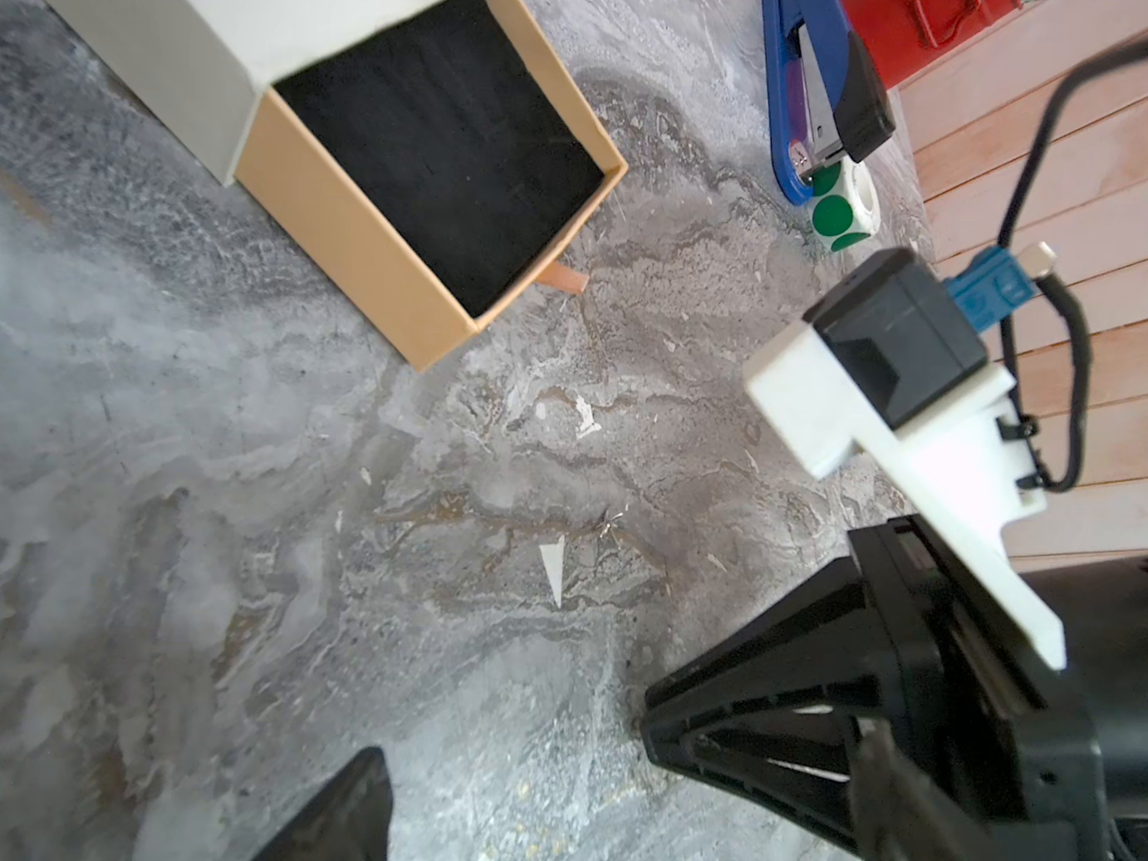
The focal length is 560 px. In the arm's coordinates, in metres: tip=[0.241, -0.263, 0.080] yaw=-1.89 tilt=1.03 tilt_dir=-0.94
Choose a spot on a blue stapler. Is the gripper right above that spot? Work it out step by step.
Blue stapler: at (828, 95)
Spot straight below the gripper: (440, 720)
Gap right in the image ≈ 0.189 m
Gap up in the image ≈ 0.295 m
Image right, in the arm's axes = (cos(yaw), sin(yaw)) = (cos(-1.89), sin(-1.89)) = (-0.314, -0.949)
Image up, in the arm's axes = (-sin(yaw), cos(yaw)) = (0.949, -0.314)
Move = gap right * image right + gap up * image up = 0.189 * (-0.314, -0.949) + 0.295 * (0.949, -0.314) = (0.221, -0.272) m
Target = tip + move = (0.241, -0.263) + (0.221, -0.272) = (0.462, -0.535) m
Length of the move = sqrt(0.221^2 + (-0.272)^2) = 0.350 m
Lined up (within 0.02 m)? 0.350 >= 0.02, so no
